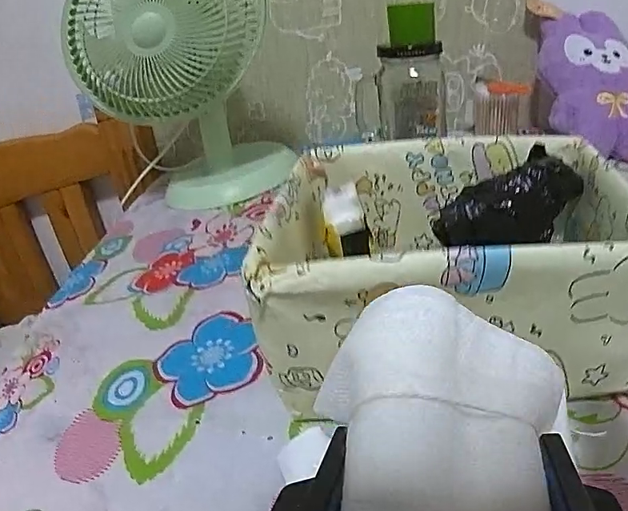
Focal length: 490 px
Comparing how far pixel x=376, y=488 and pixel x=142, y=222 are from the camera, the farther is pixel x=142, y=222.
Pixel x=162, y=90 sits 0.455 m from the camera.
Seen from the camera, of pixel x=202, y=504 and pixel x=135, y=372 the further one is pixel x=135, y=372.
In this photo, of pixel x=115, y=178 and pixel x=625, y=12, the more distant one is pixel x=115, y=178.
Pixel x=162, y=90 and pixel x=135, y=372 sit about 0.273 m from each other.
